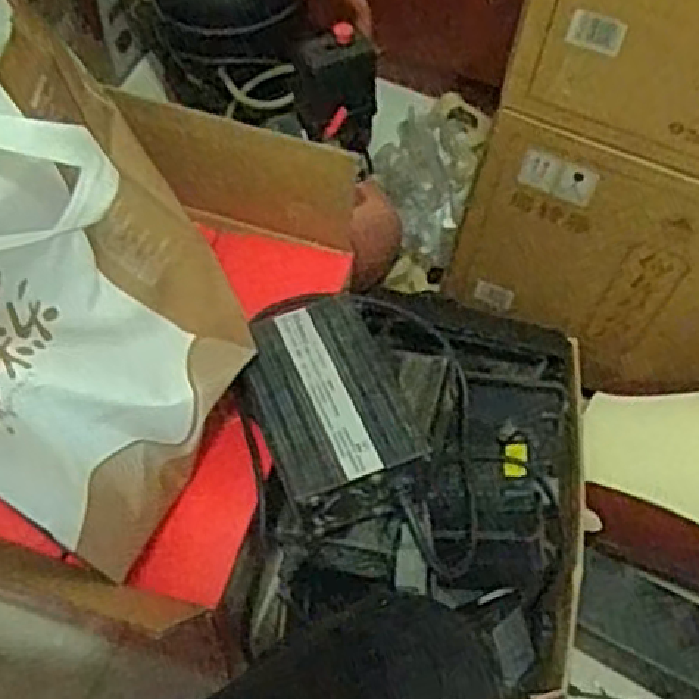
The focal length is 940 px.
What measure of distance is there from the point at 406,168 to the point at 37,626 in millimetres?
686

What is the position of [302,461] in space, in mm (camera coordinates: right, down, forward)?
(-36, 87, 719)

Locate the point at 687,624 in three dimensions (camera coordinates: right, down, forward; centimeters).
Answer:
(35.2, 28.8, 97.0)

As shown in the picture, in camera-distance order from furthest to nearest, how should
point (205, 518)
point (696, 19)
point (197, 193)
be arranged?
point (197, 193) > point (205, 518) > point (696, 19)

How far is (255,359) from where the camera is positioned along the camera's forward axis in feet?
2.571

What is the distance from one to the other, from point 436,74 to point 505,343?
0.546 metres

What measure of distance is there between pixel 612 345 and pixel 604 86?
332 mm

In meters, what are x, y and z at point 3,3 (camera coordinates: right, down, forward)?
(-0.262, -0.261, 0.717)

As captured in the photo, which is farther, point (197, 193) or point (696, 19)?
point (197, 193)

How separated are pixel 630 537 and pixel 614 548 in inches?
0.96

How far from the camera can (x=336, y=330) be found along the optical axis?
0.785 m

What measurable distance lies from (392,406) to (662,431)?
0.339 metres

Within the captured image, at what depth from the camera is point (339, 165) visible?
850mm

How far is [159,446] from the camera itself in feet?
2.459

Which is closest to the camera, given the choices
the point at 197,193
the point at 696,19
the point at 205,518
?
the point at 696,19

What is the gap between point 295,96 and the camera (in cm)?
102.6

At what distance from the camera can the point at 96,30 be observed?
1222 mm

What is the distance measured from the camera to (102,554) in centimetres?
69.7

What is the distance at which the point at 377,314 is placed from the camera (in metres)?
0.907

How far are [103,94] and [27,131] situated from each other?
23.0 centimetres

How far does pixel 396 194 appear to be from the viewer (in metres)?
1.157
